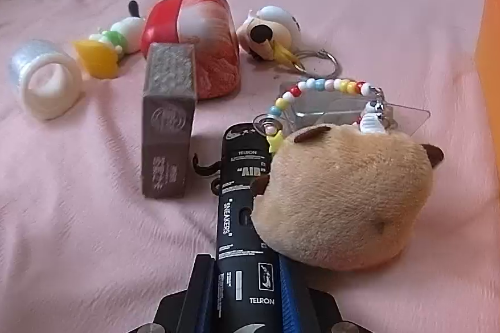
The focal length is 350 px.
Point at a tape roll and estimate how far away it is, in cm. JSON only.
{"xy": [46, 78], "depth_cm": 18.4}
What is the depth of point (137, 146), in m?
0.173
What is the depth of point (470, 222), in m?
0.122
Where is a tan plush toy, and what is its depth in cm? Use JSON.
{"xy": [344, 195], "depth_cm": 8.7}
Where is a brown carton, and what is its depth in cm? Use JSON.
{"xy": [167, 123], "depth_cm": 12.3}
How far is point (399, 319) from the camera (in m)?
0.102
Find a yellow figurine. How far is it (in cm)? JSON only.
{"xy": [105, 44], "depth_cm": 20.9}
